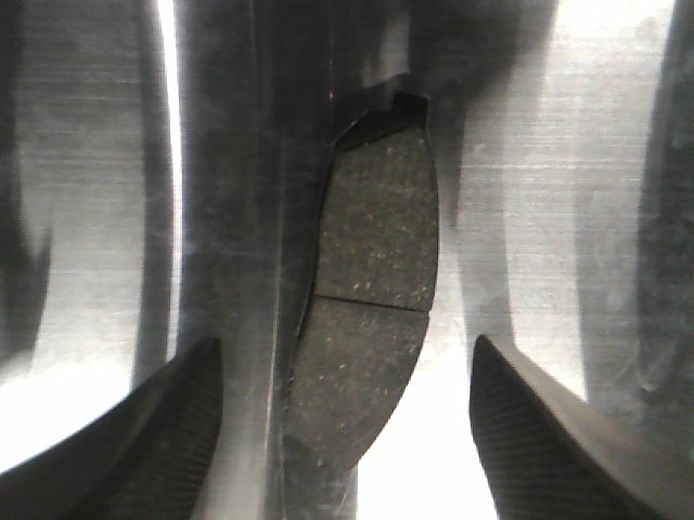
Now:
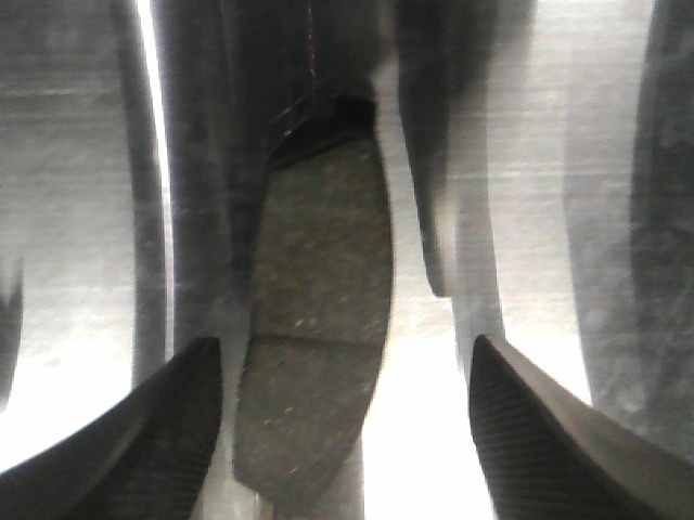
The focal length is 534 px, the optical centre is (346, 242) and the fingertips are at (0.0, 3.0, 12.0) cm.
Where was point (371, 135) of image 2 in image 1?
[424, 126]
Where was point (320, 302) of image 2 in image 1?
[376, 268]
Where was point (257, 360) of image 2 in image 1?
[317, 319]
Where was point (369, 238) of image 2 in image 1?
[421, 212]
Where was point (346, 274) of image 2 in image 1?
[400, 243]
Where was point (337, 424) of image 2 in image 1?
[384, 383]
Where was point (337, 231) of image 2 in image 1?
[394, 205]
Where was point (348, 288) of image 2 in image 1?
[401, 256]
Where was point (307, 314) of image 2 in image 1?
[364, 278]
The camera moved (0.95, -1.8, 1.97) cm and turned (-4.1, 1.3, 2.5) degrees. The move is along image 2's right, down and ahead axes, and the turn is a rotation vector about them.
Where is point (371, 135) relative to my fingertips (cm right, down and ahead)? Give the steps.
In image 1: (424, 126)
Lens distortion: small
Without the rotation = (424, 126) rotated by (4.1, -1.3, -2.5) degrees = (407, 83)
Parallax in y = 83 - 135 = -52 px
Pixels from centre = 83 - 242 = -159 px
Depth = (focal length · move down - pixels from centre · move ahead) / parallax = (534 · (-1.8) - (-159) · 1.97) / (-52) = (-961.2 - (-313.23)) / (-52) = -647.97 / (-52) = 12.5 cm
Right of the camera = (x - centre x) · depth / focal length = (371 - 346) · 12.5 / 534 = 0.6 cm
Down from the camera = (y - centre y) · depth / focal length = (135 - 242) · 12.5 / 534 = -2.5 cm
Offset = (right, down, depth) - fingertips = (0.6, -2.5, 12.5) - (0.0, 3.0, 12.0) = (0.6, -5.5, 0.5) cm
Would closing now pinch that exact spot? no
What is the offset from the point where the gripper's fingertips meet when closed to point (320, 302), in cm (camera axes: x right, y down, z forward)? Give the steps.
In image 1: (376, 268)
Lens distortion: small
Without the rotation = (376, 268) rotated by (4.1, -1.3, -2.5) degrees = (364, 229)
Parallax in y = 229 - 302 = -73 px
Pixels from centre = 229 - 242 = -13 px
Depth = (focal length · move down - pixels from centre · move ahead) / parallax = (534 · (-1.8) - (-13) · 1.97) / (-73) = (-961.2 - (-25.61)) / (-73) = -935.59 / (-73) = 12.8 cm
Right of the camera = (x - centre x) · depth / focal length = (320 - 346) · 12.8 / 534 = -0.6 cm
Down from the camera = (y - centre y) · depth / focal length = (302 - 242) · 12.8 / 534 = 1.4 cm
Offset = (right, down, depth) - fingertips = (-0.6, 1.4, 12.8) - (0.0, 3.0, 12.0) = (-0.6, -1.6, 0.8) cm
Would closing now pinch that exact spot? maybe
